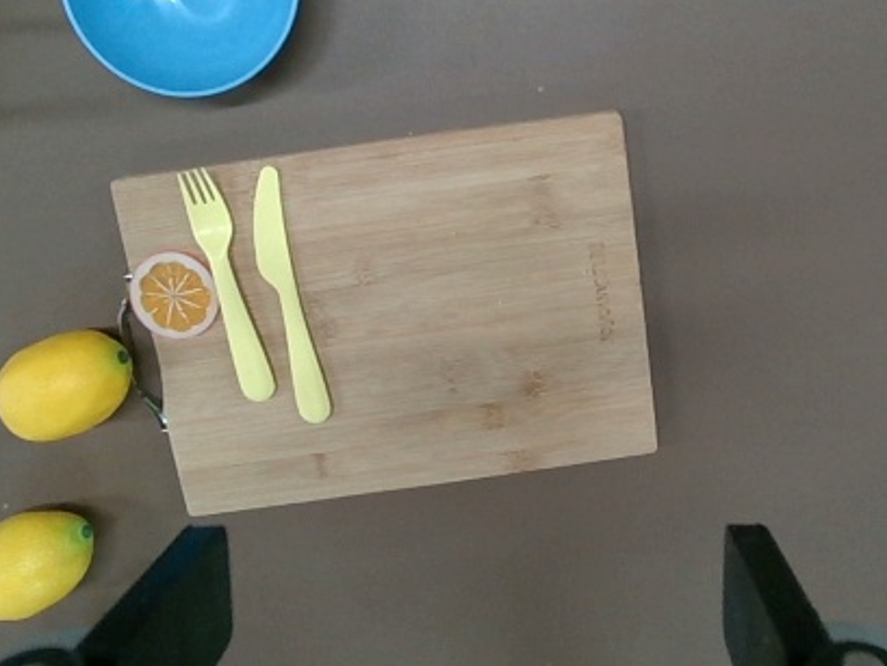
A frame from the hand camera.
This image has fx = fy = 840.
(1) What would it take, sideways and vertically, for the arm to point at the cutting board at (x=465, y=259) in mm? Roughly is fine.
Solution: left 34mm; up 7mm
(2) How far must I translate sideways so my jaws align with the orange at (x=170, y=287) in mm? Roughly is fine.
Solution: left 225mm
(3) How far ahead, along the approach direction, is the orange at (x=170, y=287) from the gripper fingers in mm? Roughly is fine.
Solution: approximately 380mm
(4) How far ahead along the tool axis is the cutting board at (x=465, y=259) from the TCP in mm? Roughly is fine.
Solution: approximately 390mm
